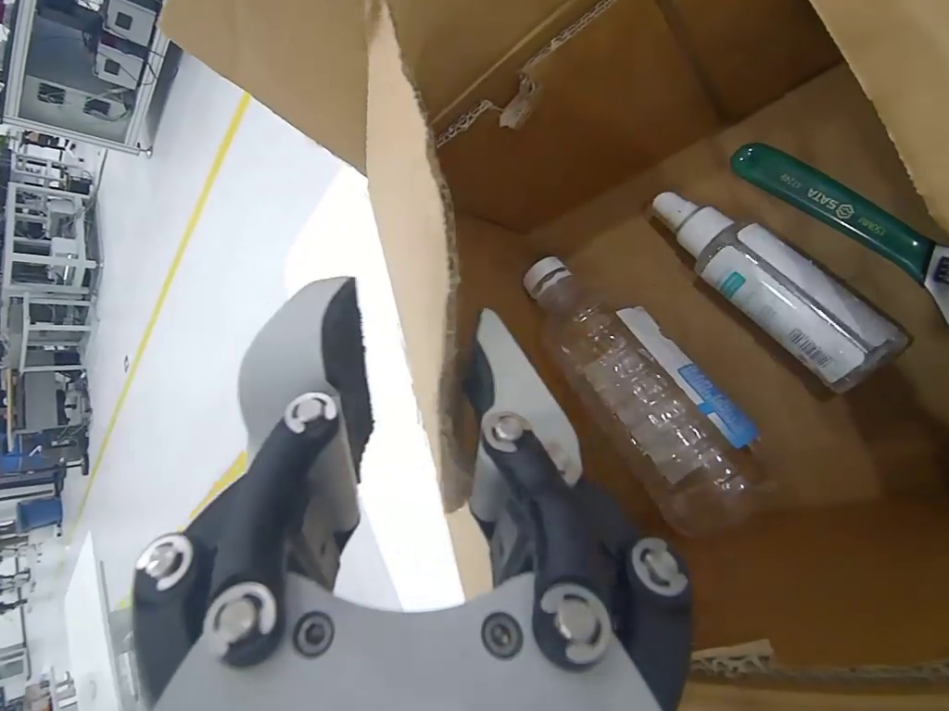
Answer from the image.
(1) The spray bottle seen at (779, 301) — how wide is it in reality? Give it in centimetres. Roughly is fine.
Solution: 4 centimetres
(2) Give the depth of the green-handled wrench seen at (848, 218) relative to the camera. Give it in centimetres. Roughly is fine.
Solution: 21 centimetres
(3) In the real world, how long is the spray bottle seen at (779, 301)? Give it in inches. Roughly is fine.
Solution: 6 inches
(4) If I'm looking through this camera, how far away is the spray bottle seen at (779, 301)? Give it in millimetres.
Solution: 212 millimetres
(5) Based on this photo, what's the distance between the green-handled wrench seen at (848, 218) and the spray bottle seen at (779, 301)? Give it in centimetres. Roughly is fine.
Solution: 6 centimetres
